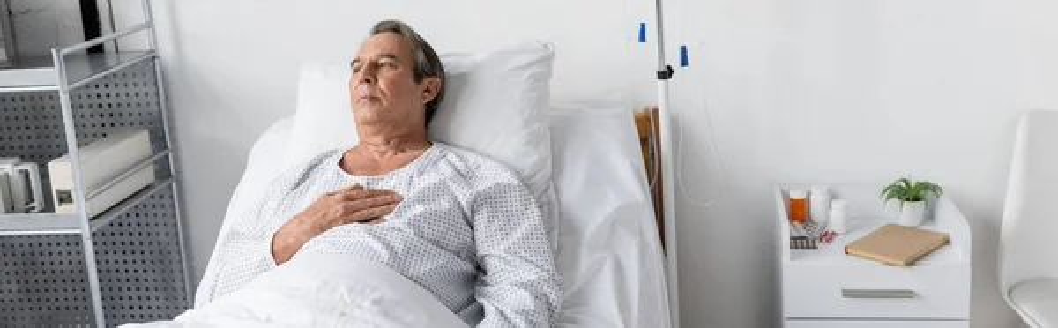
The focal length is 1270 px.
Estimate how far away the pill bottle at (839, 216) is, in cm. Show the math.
Edges: (838, 198), (838, 233)
Real span: about 7.4 cm
Span in pixels = 233 - 198 = 35 px
Distance = focal length * real span / span in pixels = 1270 * 7.4 / 35 = 268.5 cm
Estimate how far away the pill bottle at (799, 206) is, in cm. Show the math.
Edges: (798, 189), (798, 222)
Real span: about 7.2 cm
Span in pixels = 222 - 189 = 33 px
Distance = focal length * real span / span in pixels = 1270 * 7.2 / 33 = 277.1 cm
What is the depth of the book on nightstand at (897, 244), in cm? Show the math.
Edges: (844, 252), (949, 240)
Real span: about 21.4 cm
Span in pixels = sqrt((949 - 844)^2 + (252 - 240)^2) = 106 px
Distance = focal length * real span / span in pixels = 1270 * 21.4 / 106 = 256.4 cm
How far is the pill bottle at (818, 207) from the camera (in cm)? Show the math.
Edges: (820, 185), (820, 224)
Real span: about 8.4 cm
Span in pixels = 224 - 185 = 39 px
Distance = focal length * real span / span in pixels = 1270 * 8.4 / 39 = 273.5 cm
